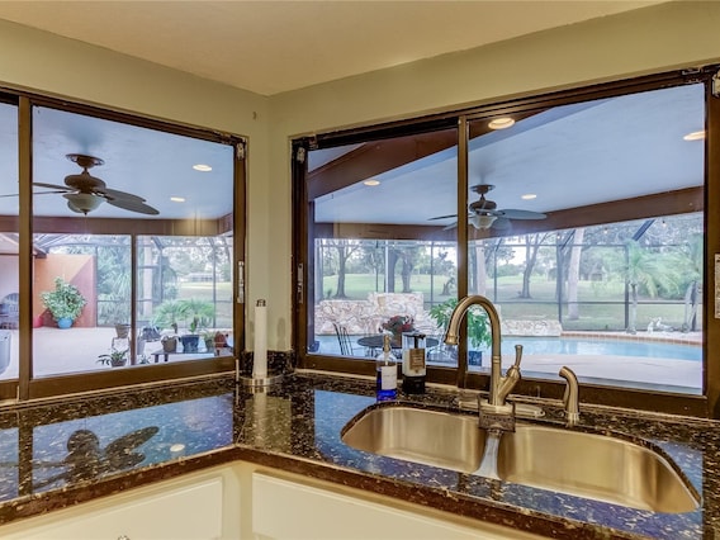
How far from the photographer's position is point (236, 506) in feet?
4.04

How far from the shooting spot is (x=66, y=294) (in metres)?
1.64

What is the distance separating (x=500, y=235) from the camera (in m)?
1.74

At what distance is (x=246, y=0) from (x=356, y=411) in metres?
1.30

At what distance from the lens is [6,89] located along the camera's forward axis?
1.48 metres

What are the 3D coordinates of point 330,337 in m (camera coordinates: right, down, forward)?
(-0.13, 0.30, 2.07)

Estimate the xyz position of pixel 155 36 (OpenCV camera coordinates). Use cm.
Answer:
(-69, -78, 154)

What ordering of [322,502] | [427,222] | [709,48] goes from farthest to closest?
[427,222] → [709,48] → [322,502]

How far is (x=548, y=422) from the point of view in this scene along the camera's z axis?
1389 mm

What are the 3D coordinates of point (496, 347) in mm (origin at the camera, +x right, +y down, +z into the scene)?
(435, 249, 1478)

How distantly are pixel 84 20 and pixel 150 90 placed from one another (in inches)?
13.0

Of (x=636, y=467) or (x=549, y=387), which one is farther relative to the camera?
(x=549, y=387)

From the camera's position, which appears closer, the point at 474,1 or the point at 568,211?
the point at 474,1

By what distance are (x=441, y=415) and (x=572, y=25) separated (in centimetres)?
133

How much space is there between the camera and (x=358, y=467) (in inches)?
42.1

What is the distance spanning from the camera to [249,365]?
2.01 m

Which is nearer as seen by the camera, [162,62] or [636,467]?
[636,467]

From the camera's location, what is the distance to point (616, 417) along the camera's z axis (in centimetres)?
143

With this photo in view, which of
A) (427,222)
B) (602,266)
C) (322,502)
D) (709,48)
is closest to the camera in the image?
(322,502)

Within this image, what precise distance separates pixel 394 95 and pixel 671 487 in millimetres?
1511

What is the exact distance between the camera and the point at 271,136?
2.09 metres

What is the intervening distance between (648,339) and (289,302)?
4.53 ft

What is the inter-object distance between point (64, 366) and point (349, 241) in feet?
3.95
